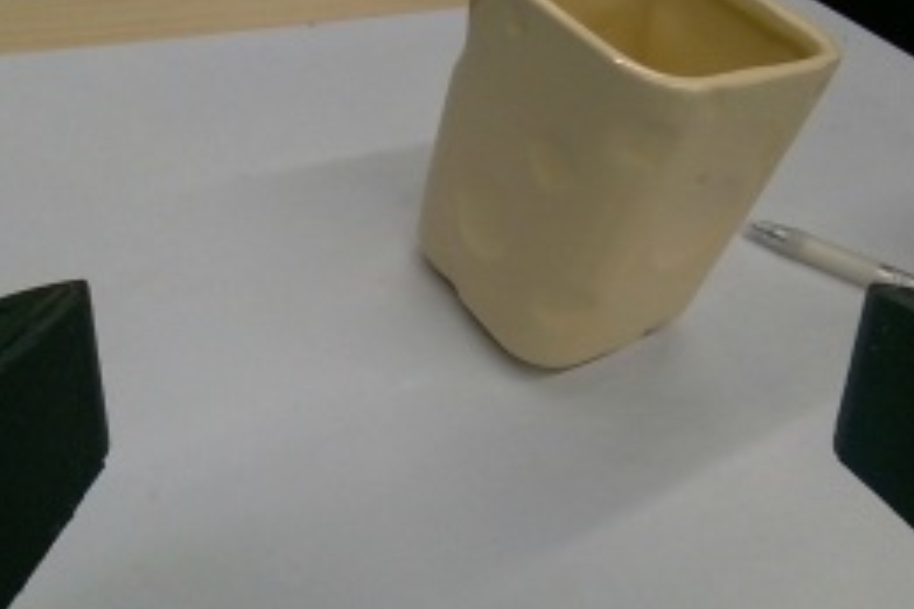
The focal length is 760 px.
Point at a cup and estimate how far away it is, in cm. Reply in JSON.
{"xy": [639, 75], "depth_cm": 17.5}
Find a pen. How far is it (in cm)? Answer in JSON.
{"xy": [789, 239], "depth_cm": 32.3}
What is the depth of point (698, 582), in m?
0.208
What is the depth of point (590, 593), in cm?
20.0
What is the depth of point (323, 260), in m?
0.271
